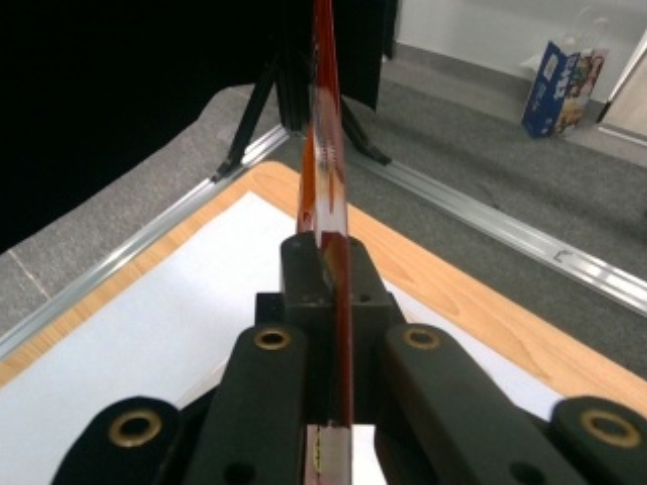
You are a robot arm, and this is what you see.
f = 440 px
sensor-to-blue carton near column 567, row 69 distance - 1.28 m
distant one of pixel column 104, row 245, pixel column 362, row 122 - pixel column 362, row 122
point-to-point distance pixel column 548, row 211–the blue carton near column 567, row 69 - 0.39 m
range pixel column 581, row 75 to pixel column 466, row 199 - 0.47 m
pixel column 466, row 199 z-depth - 1.31 m
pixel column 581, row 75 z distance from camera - 1.30 m
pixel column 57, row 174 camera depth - 1.04 m
